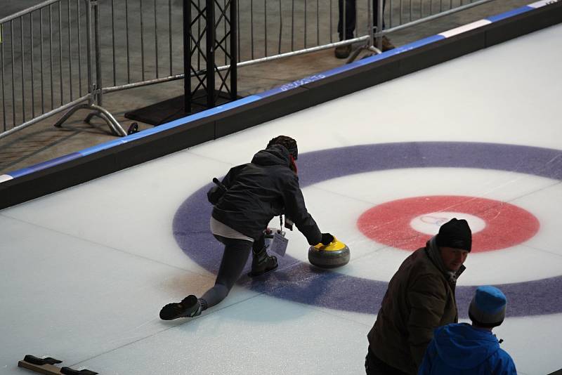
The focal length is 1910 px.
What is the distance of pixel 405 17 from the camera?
27.0 m

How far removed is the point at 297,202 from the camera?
1301cm

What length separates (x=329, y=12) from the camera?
28683mm

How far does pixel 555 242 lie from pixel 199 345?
369cm

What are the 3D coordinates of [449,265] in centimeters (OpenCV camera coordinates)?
(78, 36, 888)

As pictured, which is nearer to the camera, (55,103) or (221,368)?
(221,368)

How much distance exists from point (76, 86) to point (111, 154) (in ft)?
20.9

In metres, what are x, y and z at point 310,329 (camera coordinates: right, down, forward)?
(0.20, 0.94, 12.66)

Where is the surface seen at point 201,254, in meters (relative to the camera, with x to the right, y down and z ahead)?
(-0.61, 0.52, 14.78)

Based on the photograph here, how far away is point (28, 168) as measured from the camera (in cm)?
1709

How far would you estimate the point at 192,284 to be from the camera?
13.9m

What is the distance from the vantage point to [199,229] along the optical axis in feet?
51.3

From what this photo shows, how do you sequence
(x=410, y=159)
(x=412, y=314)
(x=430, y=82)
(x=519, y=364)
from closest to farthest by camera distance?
(x=412, y=314), (x=519, y=364), (x=410, y=159), (x=430, y=82)

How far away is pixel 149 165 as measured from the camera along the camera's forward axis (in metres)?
18.2

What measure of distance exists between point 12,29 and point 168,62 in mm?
6704

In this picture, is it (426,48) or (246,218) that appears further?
(426,48)

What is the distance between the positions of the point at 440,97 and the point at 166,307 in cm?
898

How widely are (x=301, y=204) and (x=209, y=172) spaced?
4805mm

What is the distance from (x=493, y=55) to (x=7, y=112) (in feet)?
19.5

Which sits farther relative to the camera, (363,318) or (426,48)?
(426,48)

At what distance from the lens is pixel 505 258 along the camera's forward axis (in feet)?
47.2

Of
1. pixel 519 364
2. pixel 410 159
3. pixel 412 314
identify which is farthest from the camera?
pixel 410 159

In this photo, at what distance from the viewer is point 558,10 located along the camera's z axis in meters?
25.0
